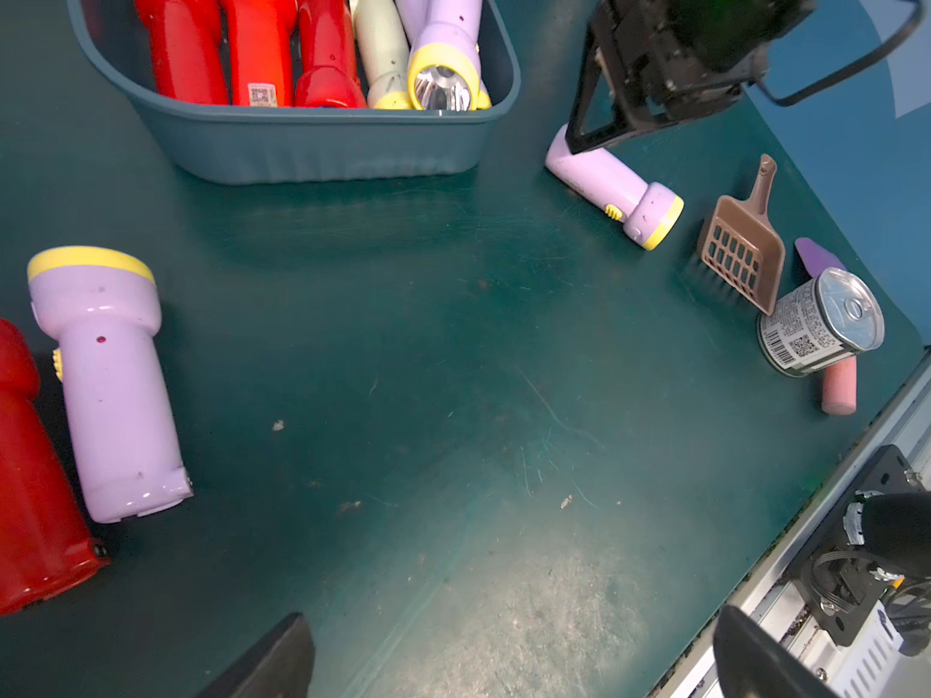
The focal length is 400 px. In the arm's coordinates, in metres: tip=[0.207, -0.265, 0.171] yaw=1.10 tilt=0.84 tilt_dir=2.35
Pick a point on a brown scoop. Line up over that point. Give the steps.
Brown scoop: at (743, 255)
Where the gripper would land: (422, 549)
Offset right in the picture ~ 0.285 m
Offset up in the picture ~ 0.240 m
Picture right, in the arm's axes = (cos(yaw), sin(yaw)) = (cos(1.10), sin(1.10)) = (0.454, 0.891)
Picture up, in the arm's axes = (-sin(yaw), cos(yaw)) = (-0.891, 0.454)
Move = offset right * picture right + offset up * picture up = 0.285 * (0.454, 0.891) + 0.240 * (-0.891, 0.454) = (-0.084, 0.363) m
Goal = tip + move = (0.207, -0.265) + (-0.084, 0.363) = (0.123, 0.098) m
Length of the move = sqrt((-0.084)**2 + 0.363**2) = 0.373 m
Lined up before moving (within 0.02 m)? 0.373 >= 0.02, so no
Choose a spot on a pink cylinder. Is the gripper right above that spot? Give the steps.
Pink cylinder: at (839, 388)
Where the gripper would land: (422, 549)
Offset right in the picture ~ 0.365 m
Offset up in the picture ~ 0.121 m
Picture right, in the arm's axes = (cos(yaw), sin(yaw)) = (cos(1.10), sin(1.10)) = (0.454, 0.891)
Picture up, in the arm's axes = (-sin(yaw), cos(yaw)) = (-0.891, 0.454)
Move = offset right * picture right + offset up * picture up = 0.365 * (0.454, 0.891) + 0.121 * (-0.891, 0.454) = (0.058, 0.380) m
Goal = tip + move = (0.207, -0.265) + (0.058, 0.380) = (0.265, 0.115) m
Length of the move = sqrt(0.058**2 + 0.380**2) = 0.384 m
Lined up (within 0.02 m)? 0.384 >= 0.02, so no
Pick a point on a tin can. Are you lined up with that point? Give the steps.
Tin can: at (824, 324)
Where the gripper would land: (422, 549)
Offset right in the picture ~ 0.302 m
Offset up in the picture ~ 0.155 m
Picture right, in the arm's axes = (cos(yaw), sin(yaw)) = (cos(1.10), sin(1.10)) = (0.454, 0.891)
Picture up, in the arm's axes = (-sin(yaw), cos(yaw)) = (-0.891, 0.454)
Move = offset right * picture right + offset up * picture up = 0.302 * (0.454, 0.891) + 0.155 * (-0.891, 0.454) = (-0.001, 0.339) m
Goal = tip + move = (0.207, -0.265) + (-0.001, 0.339) = (0.206, 0.074) m
Length of the move = sqrt((-0.001)**2 + 0.339**2) = 0.339 m
Lined up (within 0.02 m)? 0.339 >= 0.02, so no
